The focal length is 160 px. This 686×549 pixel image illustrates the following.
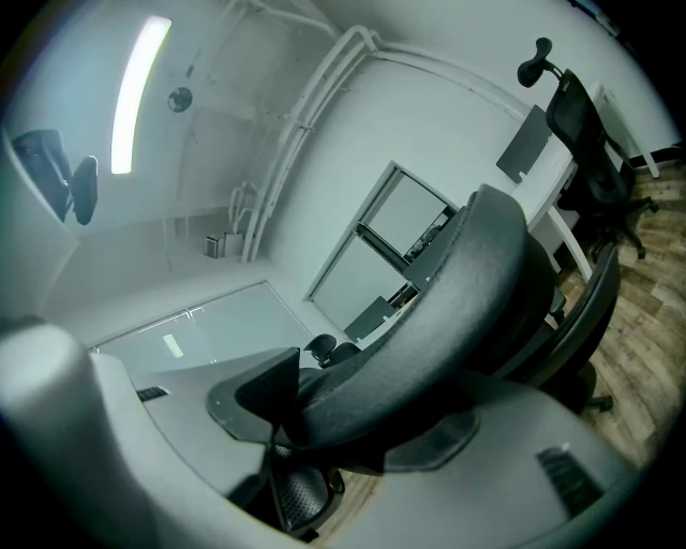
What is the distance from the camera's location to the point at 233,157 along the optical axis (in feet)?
5.40

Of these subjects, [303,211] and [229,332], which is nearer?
[229,332]

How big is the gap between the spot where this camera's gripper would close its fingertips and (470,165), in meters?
1.64

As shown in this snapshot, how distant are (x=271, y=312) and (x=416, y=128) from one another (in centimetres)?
260.7

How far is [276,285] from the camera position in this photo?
2.34m

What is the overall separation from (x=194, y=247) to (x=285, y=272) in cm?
153.3

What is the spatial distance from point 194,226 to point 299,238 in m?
1.91

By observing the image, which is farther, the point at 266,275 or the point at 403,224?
the point at 266,275

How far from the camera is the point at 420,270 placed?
1364 mm

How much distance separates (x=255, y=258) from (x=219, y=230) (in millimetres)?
851

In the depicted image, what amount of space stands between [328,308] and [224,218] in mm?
2292

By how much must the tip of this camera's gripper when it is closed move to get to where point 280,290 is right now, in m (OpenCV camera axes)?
(-0.926, 0.230, 2.228)

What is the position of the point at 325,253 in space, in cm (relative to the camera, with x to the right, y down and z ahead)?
(-20.7, -21.6, 195.2)

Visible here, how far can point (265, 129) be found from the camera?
159.3cm

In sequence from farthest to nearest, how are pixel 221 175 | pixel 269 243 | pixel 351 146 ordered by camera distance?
1. pixel 269 243
2. pixel 221 175
3. pixel 351 146

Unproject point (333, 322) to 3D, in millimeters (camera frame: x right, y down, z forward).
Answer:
(-127, 764, 2356)

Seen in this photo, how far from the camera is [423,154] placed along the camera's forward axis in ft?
3.73

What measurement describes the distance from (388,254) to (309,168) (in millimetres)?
1411

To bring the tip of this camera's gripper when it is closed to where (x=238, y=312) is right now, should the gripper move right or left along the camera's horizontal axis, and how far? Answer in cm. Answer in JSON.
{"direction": "left", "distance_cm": 127.9}

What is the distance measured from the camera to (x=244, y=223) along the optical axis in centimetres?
226.8

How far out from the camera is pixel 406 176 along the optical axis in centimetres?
142.7

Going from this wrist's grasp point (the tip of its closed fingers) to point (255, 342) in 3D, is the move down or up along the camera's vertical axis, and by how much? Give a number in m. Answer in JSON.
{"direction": "down", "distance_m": 0.764}

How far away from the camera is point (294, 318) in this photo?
2130 mm

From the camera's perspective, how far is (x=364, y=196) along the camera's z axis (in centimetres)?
152.4

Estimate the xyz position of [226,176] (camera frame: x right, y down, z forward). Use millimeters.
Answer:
(-1628, -1338, 1800)

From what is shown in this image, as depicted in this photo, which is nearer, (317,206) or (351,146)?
(351,146)

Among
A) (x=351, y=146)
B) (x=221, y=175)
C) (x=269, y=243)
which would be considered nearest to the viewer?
(x=351, y=146)
